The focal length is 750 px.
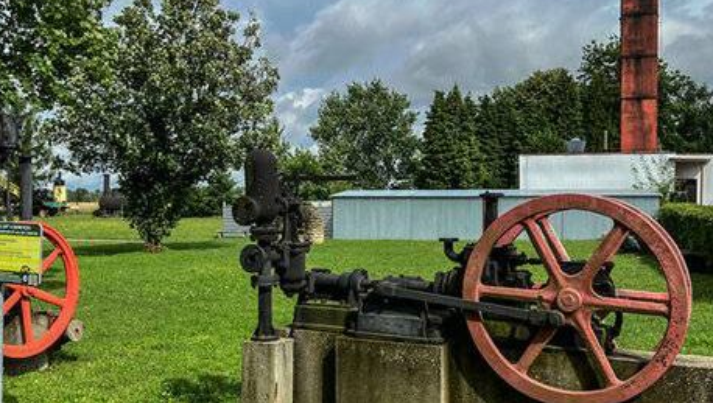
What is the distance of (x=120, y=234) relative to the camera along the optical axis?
37440 millimetres

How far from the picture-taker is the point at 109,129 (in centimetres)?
2332

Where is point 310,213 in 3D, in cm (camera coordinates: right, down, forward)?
(-175, 48, 2849)

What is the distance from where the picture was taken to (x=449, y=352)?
18.5ft

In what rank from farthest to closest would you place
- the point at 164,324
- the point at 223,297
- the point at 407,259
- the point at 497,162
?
the point at 497,162 > the point at 407,259 > the point at 223,297 > the point at 164,324

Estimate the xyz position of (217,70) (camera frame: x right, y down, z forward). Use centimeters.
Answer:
(-457, -428, 2447)

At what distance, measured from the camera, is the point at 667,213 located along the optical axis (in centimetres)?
2552

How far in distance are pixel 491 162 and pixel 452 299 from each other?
62280 mm

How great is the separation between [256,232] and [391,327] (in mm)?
1260

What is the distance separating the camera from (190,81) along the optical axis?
24269 mm

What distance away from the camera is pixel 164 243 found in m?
29.6

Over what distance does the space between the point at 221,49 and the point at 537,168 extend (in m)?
17.6

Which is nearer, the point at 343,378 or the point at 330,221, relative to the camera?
the point at 343,378

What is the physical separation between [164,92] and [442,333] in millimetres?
19521

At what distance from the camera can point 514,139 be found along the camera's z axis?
68.2 metres

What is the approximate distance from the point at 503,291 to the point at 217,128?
1944 centimetres

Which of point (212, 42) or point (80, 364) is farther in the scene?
point (212, 42)

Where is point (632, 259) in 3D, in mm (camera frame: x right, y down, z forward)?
(7690, 1612, 21359)

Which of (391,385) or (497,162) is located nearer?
(391,385)

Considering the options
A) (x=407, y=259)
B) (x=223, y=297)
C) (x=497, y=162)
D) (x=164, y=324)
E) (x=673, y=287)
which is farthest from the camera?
(x=497, y=162)

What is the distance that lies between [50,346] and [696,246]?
15985mm

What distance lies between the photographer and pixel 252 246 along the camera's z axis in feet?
18.4

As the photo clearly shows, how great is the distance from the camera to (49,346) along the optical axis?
8.09 meters
